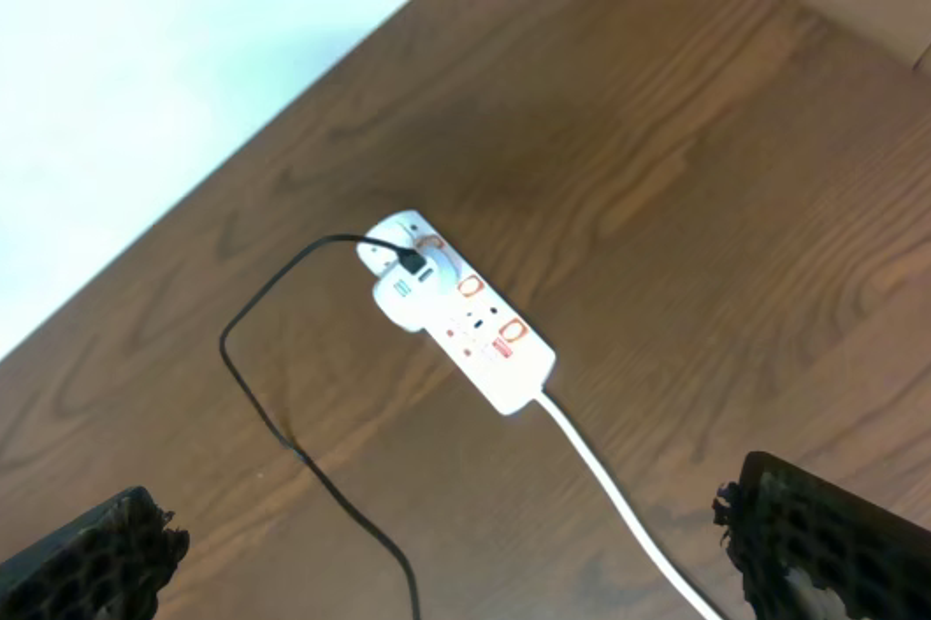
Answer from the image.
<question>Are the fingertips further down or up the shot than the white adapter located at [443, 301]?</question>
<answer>Down.</answer>
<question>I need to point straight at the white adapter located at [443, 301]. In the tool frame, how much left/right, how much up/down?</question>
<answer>1.0 centimetres right, 11.7 centimetres down.</answer>
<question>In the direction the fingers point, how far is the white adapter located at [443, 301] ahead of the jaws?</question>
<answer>36.6 centimetres.</answer>
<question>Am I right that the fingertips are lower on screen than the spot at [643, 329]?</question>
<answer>Yes.</answer>
